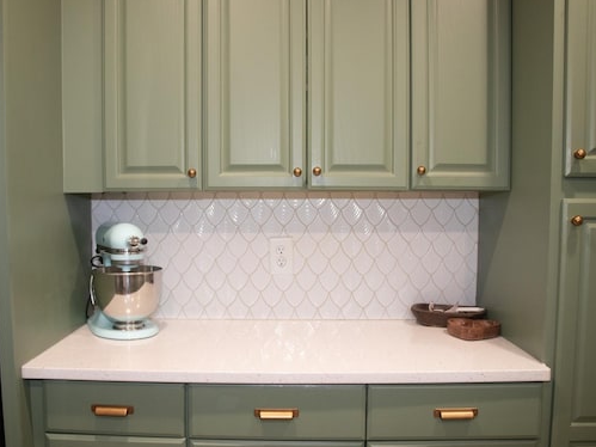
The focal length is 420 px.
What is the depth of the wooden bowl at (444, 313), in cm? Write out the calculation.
Edges: (410, 311), (485, 316)
Physical size ≈ 29.7 cm
Size in pixels = √((485 - 410)² + (316 - 311)²) = 75 px
Distance = focal length × physical size / size in pixels = 420 × 29.7 / 75 = 166.3 cm
